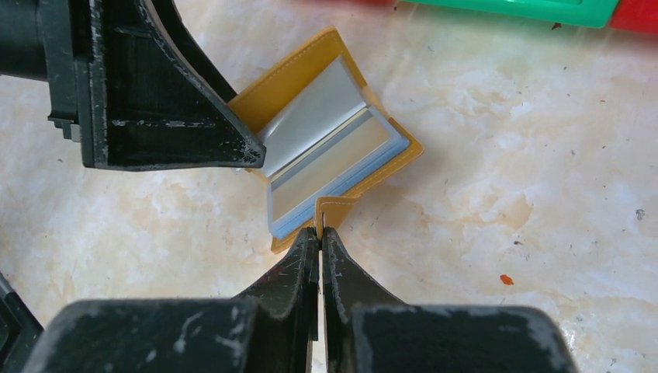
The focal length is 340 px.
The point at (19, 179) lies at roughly 38 centimetres from the camera.
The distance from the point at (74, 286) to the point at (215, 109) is 26 centimetres.
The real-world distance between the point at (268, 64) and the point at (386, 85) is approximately 11 centimetres.
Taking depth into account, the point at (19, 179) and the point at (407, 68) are 44 centimetres apart.
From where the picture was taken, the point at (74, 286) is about 31 centimetres away.
